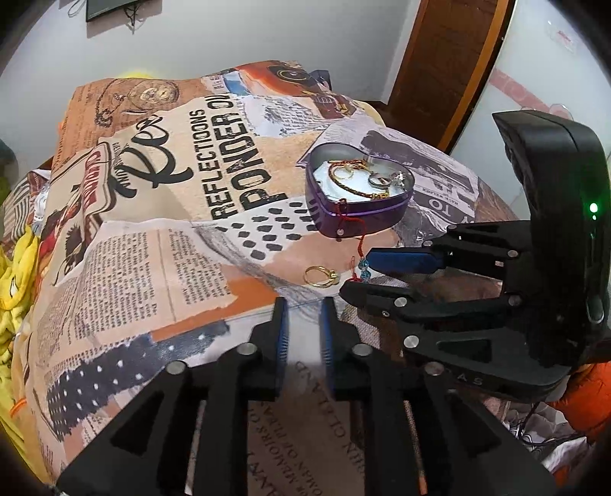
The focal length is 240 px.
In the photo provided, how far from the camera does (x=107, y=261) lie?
0.361 feet

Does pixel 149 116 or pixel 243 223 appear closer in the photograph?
pixel 243 223

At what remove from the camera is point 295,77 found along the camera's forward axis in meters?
0.59

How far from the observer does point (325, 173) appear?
0.648 ft

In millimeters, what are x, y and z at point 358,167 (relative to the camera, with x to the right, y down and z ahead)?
(51, -78, 218)

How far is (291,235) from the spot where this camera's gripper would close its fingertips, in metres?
0.07

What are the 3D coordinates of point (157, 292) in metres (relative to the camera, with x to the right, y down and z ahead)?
(-0.084, 0.026, 0.111)

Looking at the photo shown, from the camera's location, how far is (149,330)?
0.10m

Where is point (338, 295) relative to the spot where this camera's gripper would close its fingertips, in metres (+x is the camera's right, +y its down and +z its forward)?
(0.021, -0.002, 0.022)

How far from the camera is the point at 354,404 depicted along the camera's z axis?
97 mm

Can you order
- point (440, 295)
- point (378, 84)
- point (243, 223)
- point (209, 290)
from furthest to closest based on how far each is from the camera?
point (378, 84) → point (243, 223) → point (440, 295) → point (209, 290)

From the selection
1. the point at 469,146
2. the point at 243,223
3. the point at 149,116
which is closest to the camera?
the point at 243,223

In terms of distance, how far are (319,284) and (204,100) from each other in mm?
331

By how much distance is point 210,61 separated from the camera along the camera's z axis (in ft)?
3.08

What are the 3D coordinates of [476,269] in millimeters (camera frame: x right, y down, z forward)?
(113, 16, 126)

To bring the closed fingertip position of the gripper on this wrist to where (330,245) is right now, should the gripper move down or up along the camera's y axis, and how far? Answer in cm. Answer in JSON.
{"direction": "up", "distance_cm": 3.5}

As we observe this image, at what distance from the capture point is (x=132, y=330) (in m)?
0.09

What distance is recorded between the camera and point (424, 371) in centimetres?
6.4

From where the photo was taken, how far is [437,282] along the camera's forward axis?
0.17 meters

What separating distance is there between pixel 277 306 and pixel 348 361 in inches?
1.86

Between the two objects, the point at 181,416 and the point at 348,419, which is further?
the point at 348,419

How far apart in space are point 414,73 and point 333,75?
2.408ft

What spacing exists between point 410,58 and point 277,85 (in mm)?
1742

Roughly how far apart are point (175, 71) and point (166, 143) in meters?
1.18

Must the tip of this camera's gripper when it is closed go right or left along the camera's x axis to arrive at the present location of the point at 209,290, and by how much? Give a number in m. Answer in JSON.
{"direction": "left", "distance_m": 0.054}

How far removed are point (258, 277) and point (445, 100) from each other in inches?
78.77
